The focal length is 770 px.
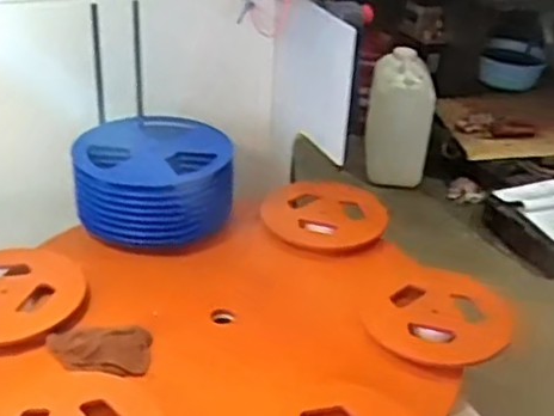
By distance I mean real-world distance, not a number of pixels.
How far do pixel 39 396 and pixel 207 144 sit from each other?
65.3cm

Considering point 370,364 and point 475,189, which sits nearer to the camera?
point 370,364

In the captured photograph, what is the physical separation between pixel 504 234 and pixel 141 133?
57.45 inches

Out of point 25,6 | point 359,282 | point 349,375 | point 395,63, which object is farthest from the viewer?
point 395,63

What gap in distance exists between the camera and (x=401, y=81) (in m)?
2.727

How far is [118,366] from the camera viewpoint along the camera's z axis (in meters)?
1.267

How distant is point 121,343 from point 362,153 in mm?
1761

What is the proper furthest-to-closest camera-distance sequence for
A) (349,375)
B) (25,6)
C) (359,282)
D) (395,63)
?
1. (395,63)
2. (25,6)
3. (359,282)
4. (349,375)

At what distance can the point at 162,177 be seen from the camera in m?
1.597

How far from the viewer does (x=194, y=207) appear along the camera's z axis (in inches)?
63.22

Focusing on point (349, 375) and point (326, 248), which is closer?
point (349, 375)

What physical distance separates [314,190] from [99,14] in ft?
1.994

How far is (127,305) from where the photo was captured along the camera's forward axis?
4.778 feet

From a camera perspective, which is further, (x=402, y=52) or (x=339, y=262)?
(x=402, y=52)

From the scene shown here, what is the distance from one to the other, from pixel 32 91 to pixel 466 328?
105.2 centimetres

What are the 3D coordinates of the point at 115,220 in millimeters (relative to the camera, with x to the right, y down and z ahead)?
(-326, 25, 1568)

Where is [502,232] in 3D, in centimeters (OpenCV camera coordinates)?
(77.7, 8.5, 263.5)

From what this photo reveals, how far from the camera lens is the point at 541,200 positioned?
2525mm

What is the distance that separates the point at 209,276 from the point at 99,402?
39.0cm

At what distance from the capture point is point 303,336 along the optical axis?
1397 mm

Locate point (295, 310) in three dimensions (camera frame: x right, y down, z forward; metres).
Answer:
(0.035, 0.191, 1.446)

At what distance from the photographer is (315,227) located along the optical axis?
5.357 ft

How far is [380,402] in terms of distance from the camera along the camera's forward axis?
1.200m
